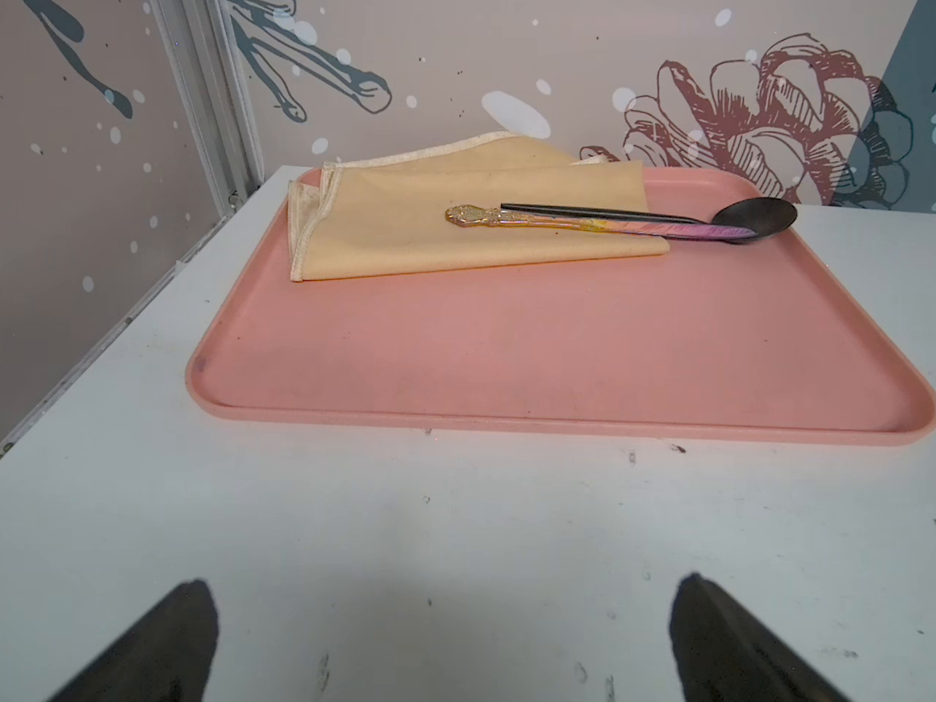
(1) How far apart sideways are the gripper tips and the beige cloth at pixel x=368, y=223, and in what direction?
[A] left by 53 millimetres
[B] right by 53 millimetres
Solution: A
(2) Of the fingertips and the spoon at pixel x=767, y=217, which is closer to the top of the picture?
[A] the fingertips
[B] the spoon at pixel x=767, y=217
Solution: B
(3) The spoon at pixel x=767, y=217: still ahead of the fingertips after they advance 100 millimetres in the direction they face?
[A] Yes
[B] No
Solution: A
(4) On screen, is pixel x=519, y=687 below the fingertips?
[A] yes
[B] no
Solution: A
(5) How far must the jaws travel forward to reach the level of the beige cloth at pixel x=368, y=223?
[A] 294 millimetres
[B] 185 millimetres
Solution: A
